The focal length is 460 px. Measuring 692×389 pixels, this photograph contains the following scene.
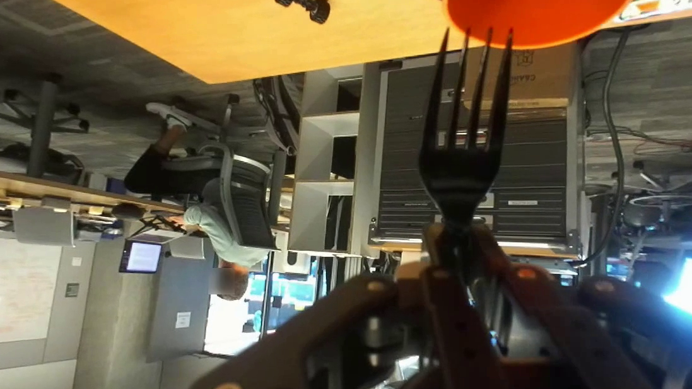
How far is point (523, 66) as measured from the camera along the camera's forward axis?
1358 millimetres

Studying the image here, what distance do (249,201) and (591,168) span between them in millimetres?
1986

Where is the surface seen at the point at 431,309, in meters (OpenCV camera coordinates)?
(0.019, 0.026, 0.102)

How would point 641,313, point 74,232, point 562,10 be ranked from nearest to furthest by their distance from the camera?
point 641,313
point 562,10
point 74,232

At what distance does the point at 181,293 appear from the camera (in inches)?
212.42

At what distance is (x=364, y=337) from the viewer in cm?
11.6

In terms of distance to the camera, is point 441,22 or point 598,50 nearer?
point 441,22

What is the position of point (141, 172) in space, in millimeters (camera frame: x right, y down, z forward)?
(-1127, -121, 2633)

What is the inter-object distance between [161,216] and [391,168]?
1.526 metres

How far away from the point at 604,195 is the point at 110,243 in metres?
5.064

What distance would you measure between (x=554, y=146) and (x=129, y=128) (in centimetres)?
286.1

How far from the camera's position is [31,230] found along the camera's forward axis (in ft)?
9.312

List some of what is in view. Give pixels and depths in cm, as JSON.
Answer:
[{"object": "fork", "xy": [460, 169], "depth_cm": 15.6}, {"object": "orange cup", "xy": [542, 5], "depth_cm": 21.8}]

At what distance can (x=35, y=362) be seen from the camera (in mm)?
4864

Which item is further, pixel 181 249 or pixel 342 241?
pixel 181 249

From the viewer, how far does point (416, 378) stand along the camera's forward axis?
0.090m

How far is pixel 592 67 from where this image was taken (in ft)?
5.193

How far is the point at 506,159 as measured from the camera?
137.0 centimetres
